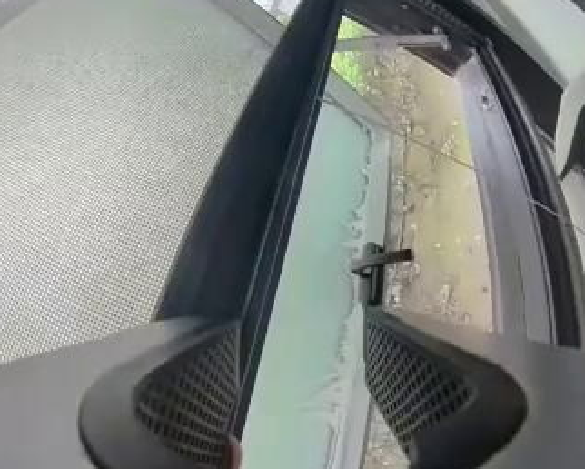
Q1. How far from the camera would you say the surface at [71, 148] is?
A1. 10 in

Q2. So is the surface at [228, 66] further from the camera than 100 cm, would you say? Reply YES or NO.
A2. NO

